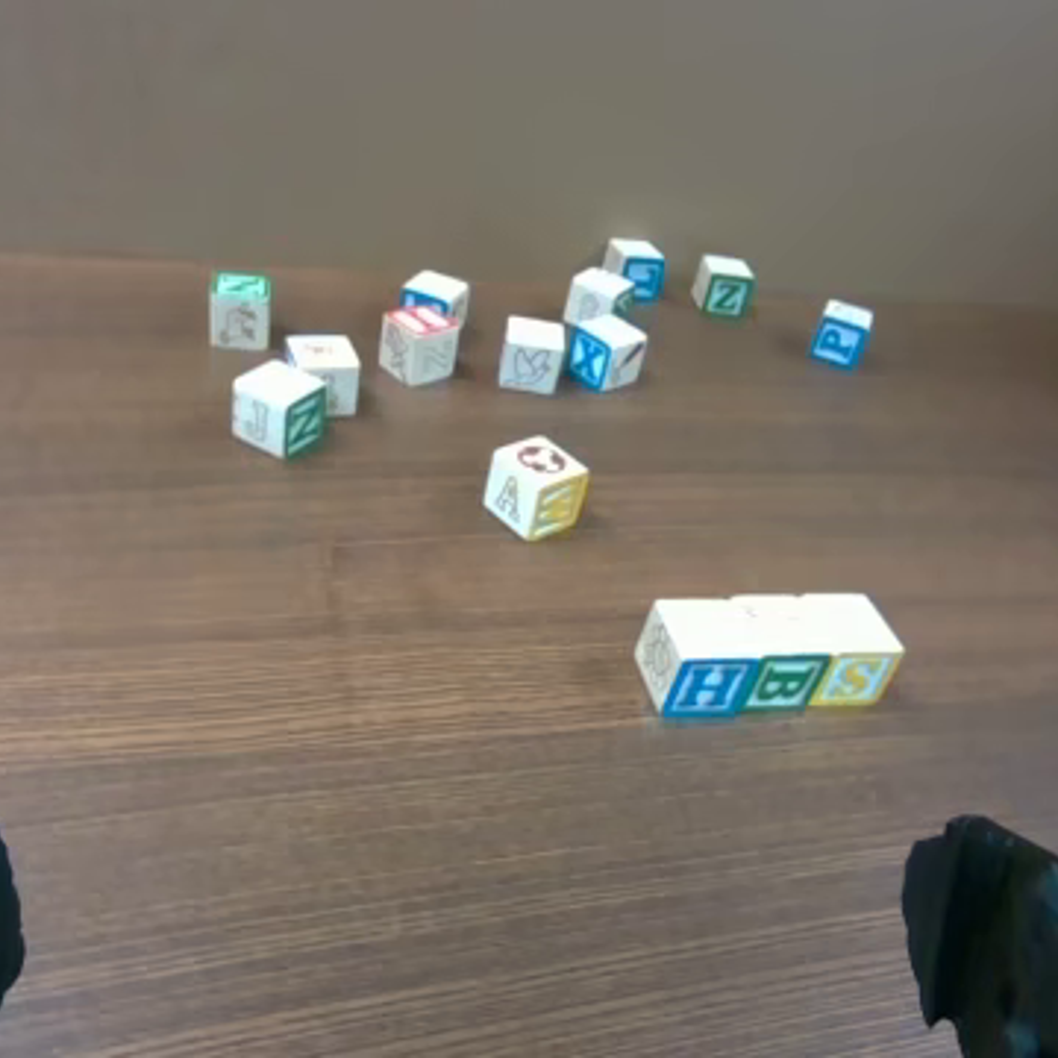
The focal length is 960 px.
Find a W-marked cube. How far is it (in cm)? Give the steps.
Location: (236, 292)
Edges: (239, 274), (239, 348)
Size in the image = 348 - 274 = 74 px
Actual size ~ 3.8 cm
Depth = focal length * actual size / size in the image = 960 * 3.8 / 74 = 49.3 cm
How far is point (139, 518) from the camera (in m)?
0.381
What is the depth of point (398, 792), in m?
0.296
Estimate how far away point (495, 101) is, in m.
0.571
